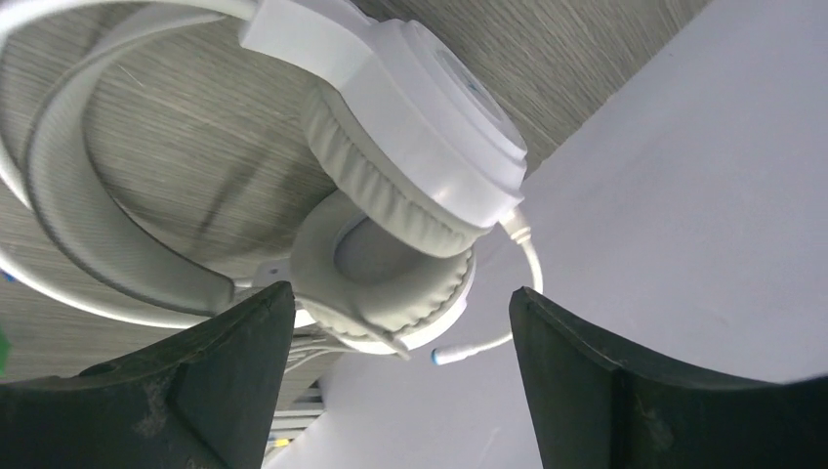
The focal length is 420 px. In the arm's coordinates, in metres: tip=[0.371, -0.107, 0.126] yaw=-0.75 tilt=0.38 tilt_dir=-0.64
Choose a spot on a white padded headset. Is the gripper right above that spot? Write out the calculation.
White padded headset: at (415, 141)
Where the gripper would land: (320, 121)
Gap right in the picture ~ 0.016 m
Gap up in the picture ~ 0.042 m, ignoring height (the point only appears below the landing spot because of the viewpoint)
Picture right, in the arm's axes = (cos(yaw), sin(yaw)) = (cos(-0.75), sin(-0.75)) = (0.732, -0.682)
Picture up, in the arm's axes = (-sin(yaw), cos(yaw)) = (0.682, 0.732)
Move = gap right * picture right + gap up * picture up = 0.016 * (0.732, -0.682) + 0.042 * (0.682, 0.732) = (0.040, 0.020) m
New position = tip + move = (0.371, -0.107) + (0.040, 0.020) = (0.411, -0.087) m
Distance to move = sqrt(0.040**2 + 0.020**2) = 0.045 m
Lined up (within 0.02 m)? 0.045 >= 0.02, so no
